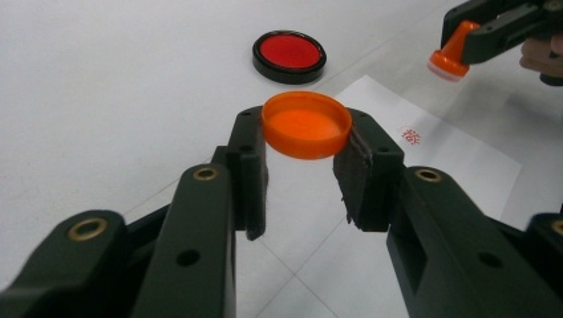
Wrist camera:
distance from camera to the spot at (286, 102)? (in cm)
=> 11.3 cm
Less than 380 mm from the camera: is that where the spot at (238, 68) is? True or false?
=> true
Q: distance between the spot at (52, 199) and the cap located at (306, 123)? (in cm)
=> 15.6 cm
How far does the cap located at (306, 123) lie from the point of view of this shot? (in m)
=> 0.109 m
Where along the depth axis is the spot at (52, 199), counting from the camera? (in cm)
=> 16.5 cm
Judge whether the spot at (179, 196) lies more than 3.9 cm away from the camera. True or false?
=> true
